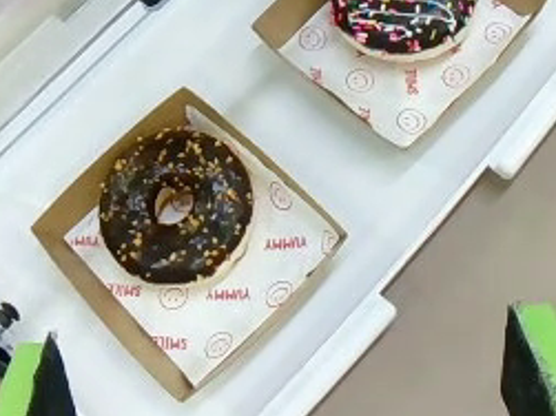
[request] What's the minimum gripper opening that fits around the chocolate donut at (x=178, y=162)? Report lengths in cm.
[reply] About 9.1 centimetres, judging by the image.
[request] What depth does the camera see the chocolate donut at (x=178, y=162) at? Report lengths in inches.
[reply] The camera is 18.4 inches from the chocolate donut at (x=178, y=162).
